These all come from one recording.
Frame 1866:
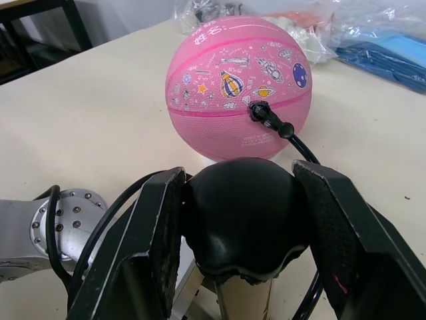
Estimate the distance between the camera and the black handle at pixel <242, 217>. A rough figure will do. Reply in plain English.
The depth is 8 cm.

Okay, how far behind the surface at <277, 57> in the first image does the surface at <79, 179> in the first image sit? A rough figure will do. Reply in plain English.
Around 10 cm deeper.

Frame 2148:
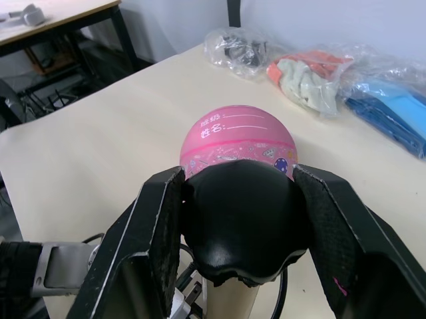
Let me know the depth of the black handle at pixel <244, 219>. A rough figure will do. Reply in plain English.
8 cm, roughly.

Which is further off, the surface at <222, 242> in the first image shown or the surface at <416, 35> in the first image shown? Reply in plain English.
The surface at <416, 35> in the first image shown, I'd say.

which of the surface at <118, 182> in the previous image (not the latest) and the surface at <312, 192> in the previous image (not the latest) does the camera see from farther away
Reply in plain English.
The surface at <118, 182> in the previous image (not the latest) sits farther back.

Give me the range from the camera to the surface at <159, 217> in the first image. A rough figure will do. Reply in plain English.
Around 6 cm.

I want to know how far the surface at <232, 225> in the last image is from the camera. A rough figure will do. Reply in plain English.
Maybe 8 cm.

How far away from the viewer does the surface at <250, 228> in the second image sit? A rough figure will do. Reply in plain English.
I'd estimate 7 cm.

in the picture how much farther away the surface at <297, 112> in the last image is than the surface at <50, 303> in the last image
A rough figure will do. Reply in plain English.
24 cm farther.

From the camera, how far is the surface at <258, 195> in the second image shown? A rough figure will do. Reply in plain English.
8 cm or so.

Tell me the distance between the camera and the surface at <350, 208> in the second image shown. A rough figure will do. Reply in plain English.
6 cm or so.

